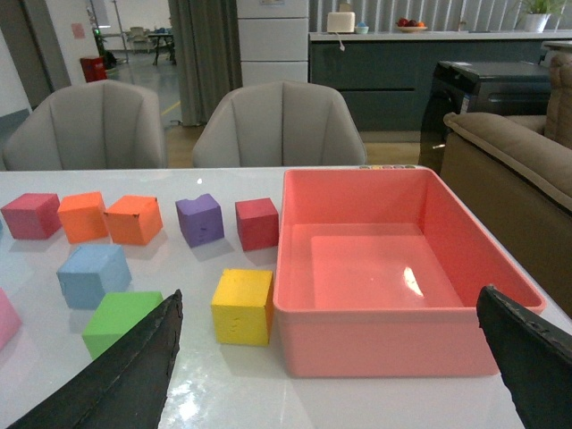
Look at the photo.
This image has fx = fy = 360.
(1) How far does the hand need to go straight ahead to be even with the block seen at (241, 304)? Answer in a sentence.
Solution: Measured along the approach axis, the fingertips are short of the block seen at (241, 304) by 20.7 cm.
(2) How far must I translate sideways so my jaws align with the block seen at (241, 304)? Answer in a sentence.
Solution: The lateral move that lines the hand up with the block seen at (241, 304) is 5.7 cm to the left.
